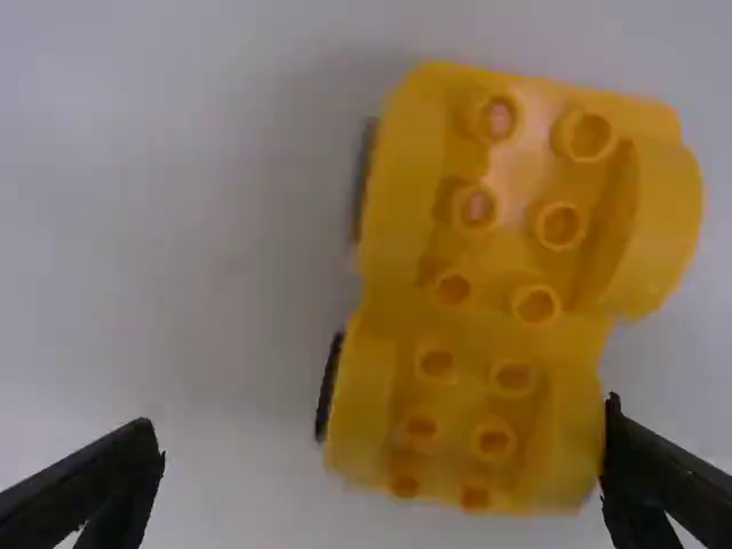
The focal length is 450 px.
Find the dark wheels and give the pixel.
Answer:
[328,389]

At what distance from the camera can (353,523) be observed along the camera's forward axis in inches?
5.26

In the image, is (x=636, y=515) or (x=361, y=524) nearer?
(x=636, y=515)

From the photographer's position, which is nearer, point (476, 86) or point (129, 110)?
point (476, 86)

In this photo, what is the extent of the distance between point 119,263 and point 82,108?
3.6 cm

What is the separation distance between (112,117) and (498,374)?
99mm

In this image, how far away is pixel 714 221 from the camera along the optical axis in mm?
99

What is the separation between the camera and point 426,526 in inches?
5.22

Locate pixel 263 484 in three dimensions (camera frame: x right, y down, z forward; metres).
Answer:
(-0.033, 0.060, 0.131)

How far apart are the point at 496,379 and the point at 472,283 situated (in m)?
0.019

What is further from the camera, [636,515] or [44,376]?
[44,376]

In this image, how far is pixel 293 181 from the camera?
0.332 ft

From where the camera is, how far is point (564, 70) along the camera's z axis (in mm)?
91

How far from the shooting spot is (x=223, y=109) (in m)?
0.097

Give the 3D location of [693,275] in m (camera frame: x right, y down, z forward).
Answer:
(0.074, -0.001, 0.103)

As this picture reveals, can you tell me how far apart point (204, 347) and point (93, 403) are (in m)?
0.039

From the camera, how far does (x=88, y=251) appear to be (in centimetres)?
11.0

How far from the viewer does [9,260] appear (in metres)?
0.112
